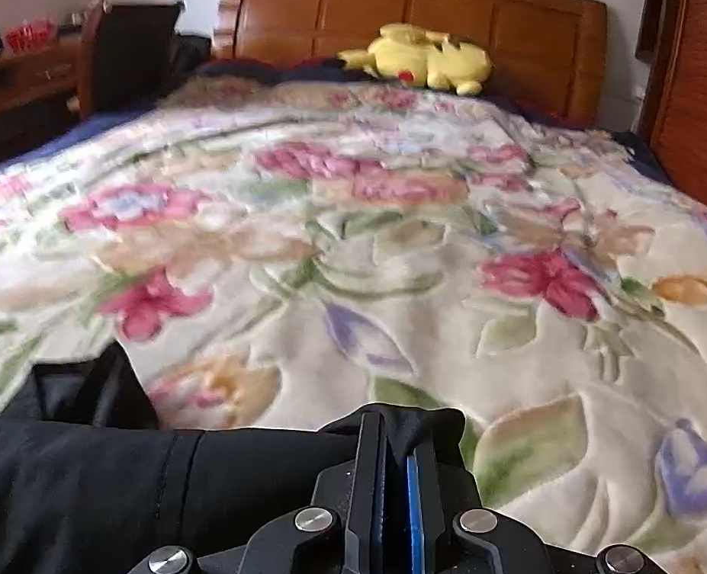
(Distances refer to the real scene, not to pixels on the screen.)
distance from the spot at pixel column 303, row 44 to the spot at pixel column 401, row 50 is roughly 15.6 in
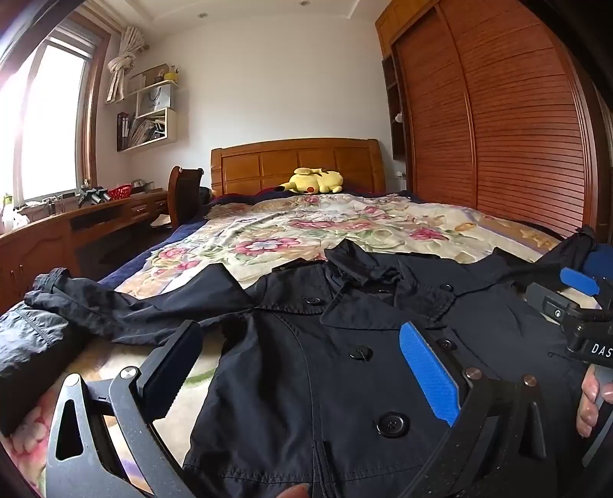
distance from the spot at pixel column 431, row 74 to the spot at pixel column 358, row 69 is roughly 35.7 in
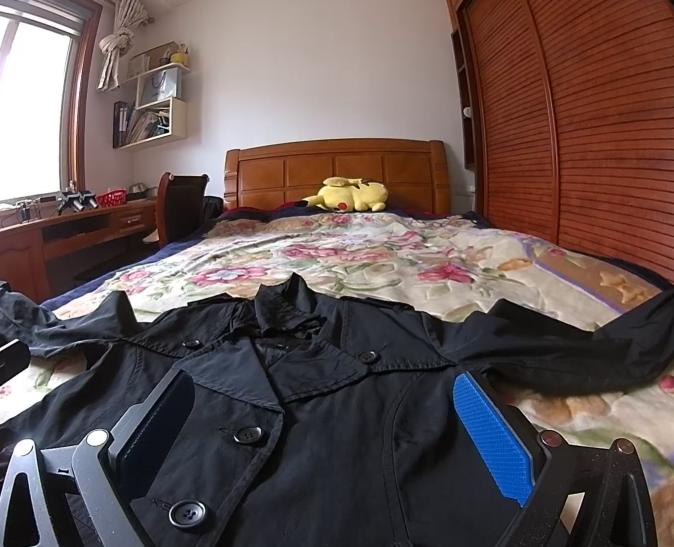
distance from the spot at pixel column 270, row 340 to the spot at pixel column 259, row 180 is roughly 66.0 in
